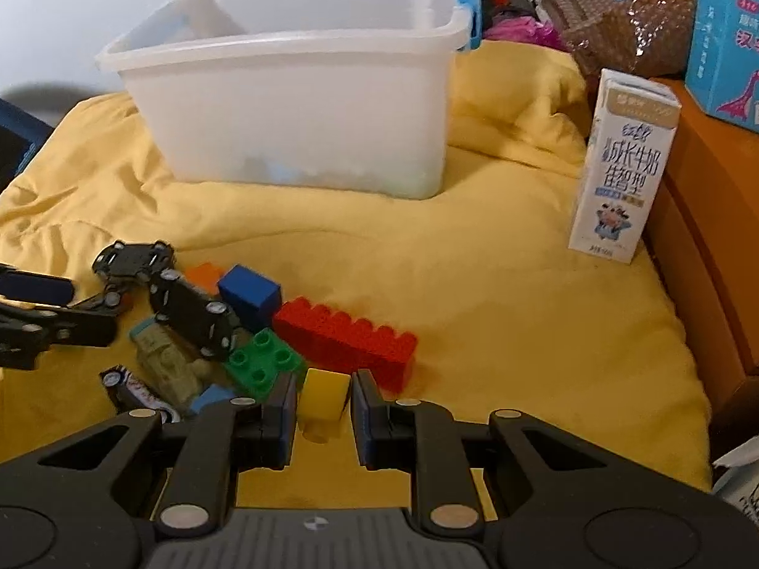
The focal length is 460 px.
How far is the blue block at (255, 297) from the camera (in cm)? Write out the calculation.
Actual size: about 3.7 cm
Endpoints: (231, 267), (272, 319)
Size in pixels = sqrt((272 - 231)^2 + (319 - 267)^2) = 66 px
Depth = focal length * actual size / size in pixels = 460 * 3.7 / 66 = 25.8 cm
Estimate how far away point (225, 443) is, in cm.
7.7
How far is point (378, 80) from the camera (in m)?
0.261
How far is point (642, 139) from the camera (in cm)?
21.0
